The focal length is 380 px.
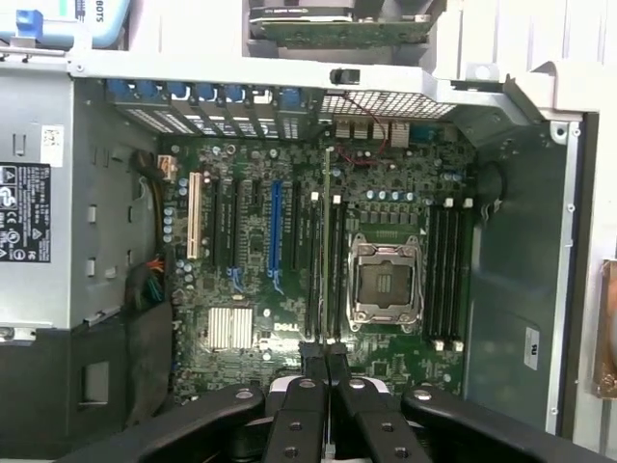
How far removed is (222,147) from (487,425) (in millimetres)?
355

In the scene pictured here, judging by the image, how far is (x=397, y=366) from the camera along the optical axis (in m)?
0.403

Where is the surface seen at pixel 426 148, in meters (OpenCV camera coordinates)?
(0.123, -0.091, 0.393)

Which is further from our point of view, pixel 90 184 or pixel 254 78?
pixel 90 184

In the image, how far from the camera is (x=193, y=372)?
0.397 meters

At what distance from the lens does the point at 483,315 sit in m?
0.371

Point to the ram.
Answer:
(328, 240)

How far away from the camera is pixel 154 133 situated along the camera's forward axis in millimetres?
372

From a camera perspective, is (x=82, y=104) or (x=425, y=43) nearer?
(x=82, y=104)

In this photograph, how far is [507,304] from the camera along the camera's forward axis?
32.8cm

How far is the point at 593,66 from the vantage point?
0.809ft

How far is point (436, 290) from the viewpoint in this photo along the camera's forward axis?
39.7 cm

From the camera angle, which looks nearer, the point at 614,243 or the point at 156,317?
the point at 156,317

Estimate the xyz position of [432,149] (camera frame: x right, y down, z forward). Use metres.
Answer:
(0.130, -0.090, 0.394)

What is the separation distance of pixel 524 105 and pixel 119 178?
30.9 cm

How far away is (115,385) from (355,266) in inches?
9.32

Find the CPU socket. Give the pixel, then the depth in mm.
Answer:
(386,280), 396 mm

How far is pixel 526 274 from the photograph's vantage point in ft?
0.978

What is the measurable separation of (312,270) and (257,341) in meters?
0.095
